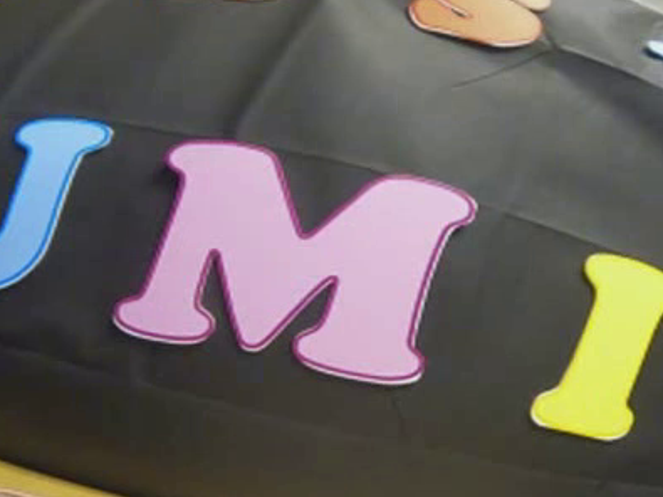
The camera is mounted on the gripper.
[request] From the camera, how far is point x=94, y=467 (centimetres)?
[reply] 61.4 cm from the camera.
[request] From the camera, how far is point x=635, y=230 (centimetres)?
[reply] 64.8 cm from the camera.
[request] From the camera, how far is point x=62, y=69 (centimetres)?
[reply] 63.2 cm from the camera.
[request] From the camera, how far is point x=363, y=168 (centimetres)?
[reply] 63.0 cm from the camera.
[request] From the camera, how far is point x=365, y=219 (centimetres)?
[reply] 61.5 cm from the camera.
[request] From the camera, how far is point x=376, y=279 (centimetres)?
[reply] 60.5 cm from the camera.
